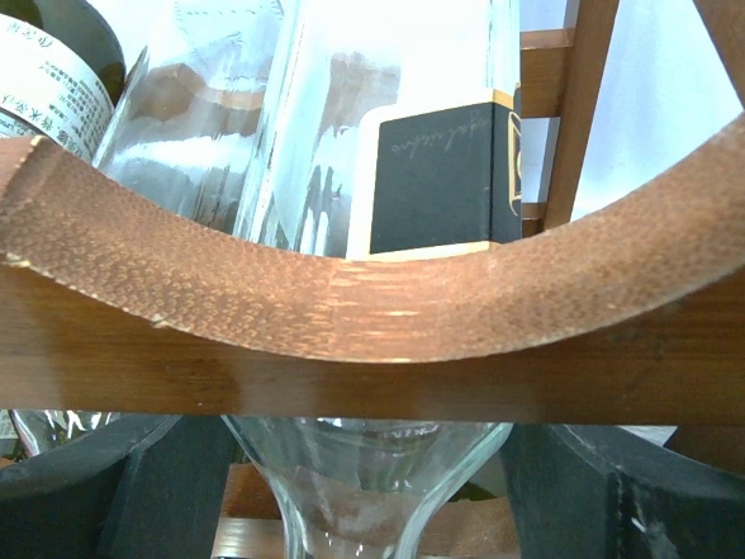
Were the wine bottle at 17,64 exchanged with an item placed at the very middle of the picture, in which direction, right or left, would the item be carried?
Answer:
Left
Sliding the camera sideways to centre the wine bottle at 17,64, which way should it move, right or left?
Answer:
Left
